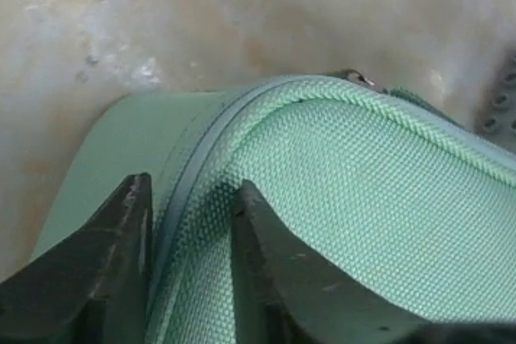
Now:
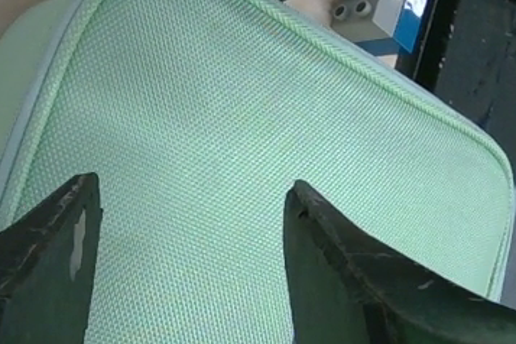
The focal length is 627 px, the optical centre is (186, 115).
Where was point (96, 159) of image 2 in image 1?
hidden
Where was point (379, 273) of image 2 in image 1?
on the gripper
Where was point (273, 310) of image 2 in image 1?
out of view
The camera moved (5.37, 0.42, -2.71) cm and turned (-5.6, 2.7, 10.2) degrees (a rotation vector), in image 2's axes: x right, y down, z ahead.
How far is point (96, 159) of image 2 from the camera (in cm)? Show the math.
Match in image 1: hidden, so can't triangulate
Estimated depth ≈ 18.6 cm
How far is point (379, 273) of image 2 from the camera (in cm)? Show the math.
Match in image 1: it moves with the camera, so can't triangulate
Estimated depth ≈ 8.9 cm
